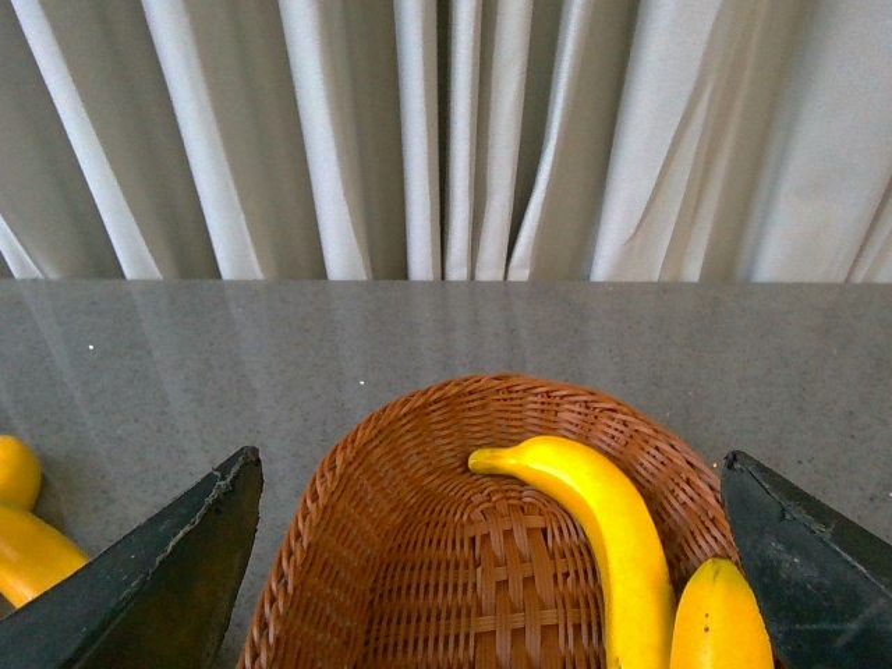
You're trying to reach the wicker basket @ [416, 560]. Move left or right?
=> Confirmed: left.
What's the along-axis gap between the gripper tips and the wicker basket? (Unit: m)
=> About 0.149 metres along the axis.
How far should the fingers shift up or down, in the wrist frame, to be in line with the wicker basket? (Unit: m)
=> Jog 0.216 metres down.
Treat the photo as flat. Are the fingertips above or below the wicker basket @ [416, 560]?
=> In the photo, the fingertips are above the wicker basket @ [416, 560].
